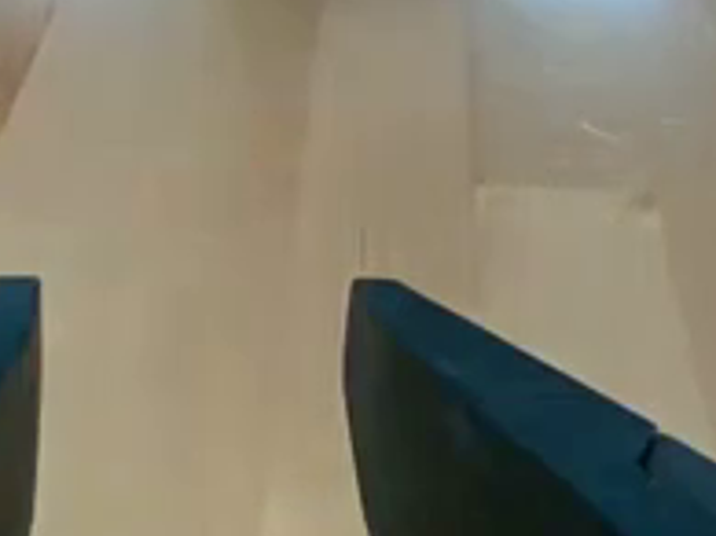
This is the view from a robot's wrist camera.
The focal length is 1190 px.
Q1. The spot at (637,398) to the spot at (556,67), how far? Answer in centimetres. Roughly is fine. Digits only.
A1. 13

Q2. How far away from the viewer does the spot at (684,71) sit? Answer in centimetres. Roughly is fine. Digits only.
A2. 38

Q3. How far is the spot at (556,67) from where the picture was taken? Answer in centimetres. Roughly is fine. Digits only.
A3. 38

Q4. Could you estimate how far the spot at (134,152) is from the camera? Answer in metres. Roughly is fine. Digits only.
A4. 0.34

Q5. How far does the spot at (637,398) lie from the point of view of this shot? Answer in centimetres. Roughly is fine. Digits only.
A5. 29

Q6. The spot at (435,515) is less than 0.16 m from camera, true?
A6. yes

